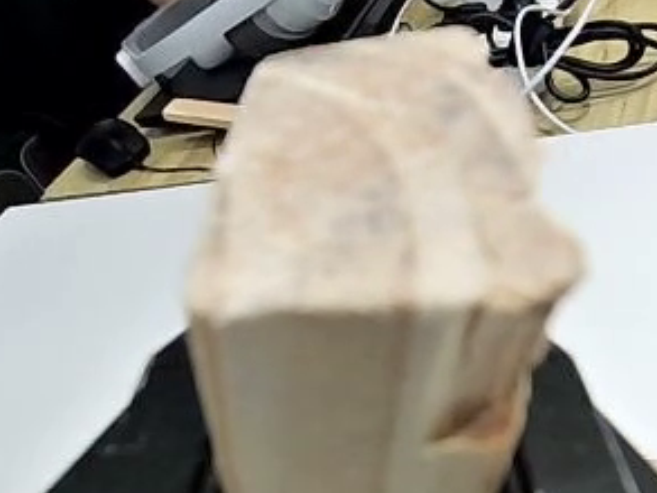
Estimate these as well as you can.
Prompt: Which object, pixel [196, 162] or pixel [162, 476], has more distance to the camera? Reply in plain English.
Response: Measured from the camera, the farther of pixel [196, 162] and pixel [162, 476] is pixel [196, 162].

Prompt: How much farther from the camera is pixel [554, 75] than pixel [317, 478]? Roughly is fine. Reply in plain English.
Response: From the camera, pixel [554, 75] is more distant than pixel [317, 478] by 41 centimetres.

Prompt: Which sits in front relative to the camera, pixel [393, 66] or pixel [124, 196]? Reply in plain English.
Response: Looking at pixel [393, 66] and pixel [124, 196], the camera sits closer to pixel [393, 66].

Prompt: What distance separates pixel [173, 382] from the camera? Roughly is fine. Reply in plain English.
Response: The range from the camera to pixel [173, 382] is 7 centimetres.

